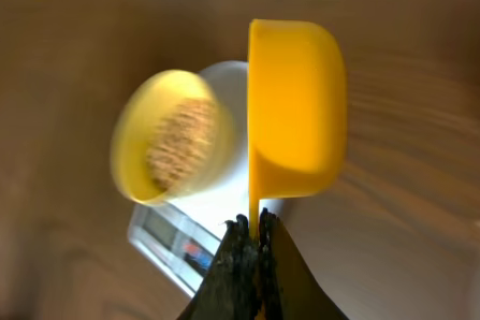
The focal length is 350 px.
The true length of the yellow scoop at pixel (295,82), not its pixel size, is 5.5 centimeters.
